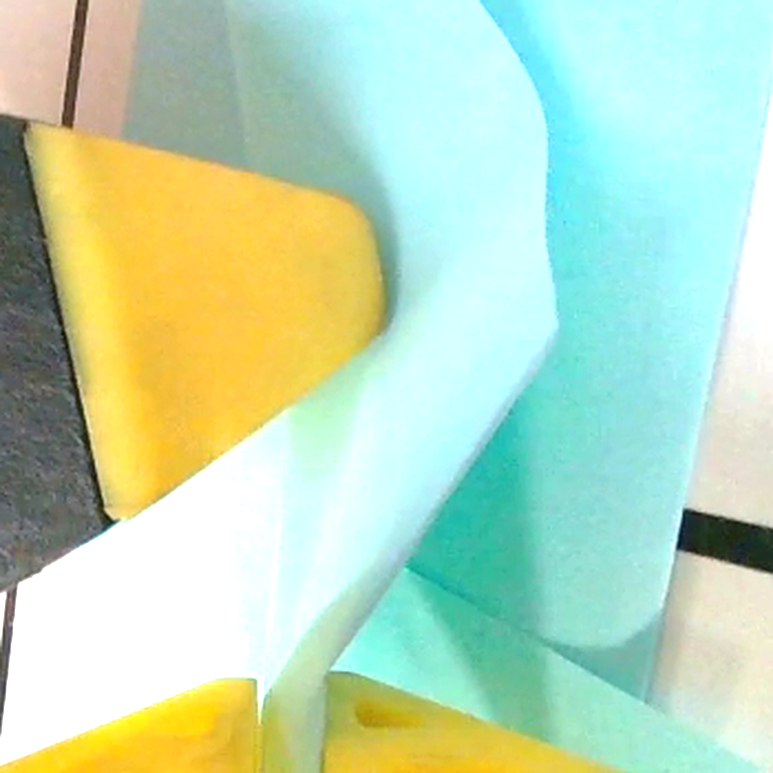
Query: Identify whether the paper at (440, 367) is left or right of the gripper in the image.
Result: Right
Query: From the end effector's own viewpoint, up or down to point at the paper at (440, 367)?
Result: Up
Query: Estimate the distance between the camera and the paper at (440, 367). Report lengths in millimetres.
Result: 96 millimeters
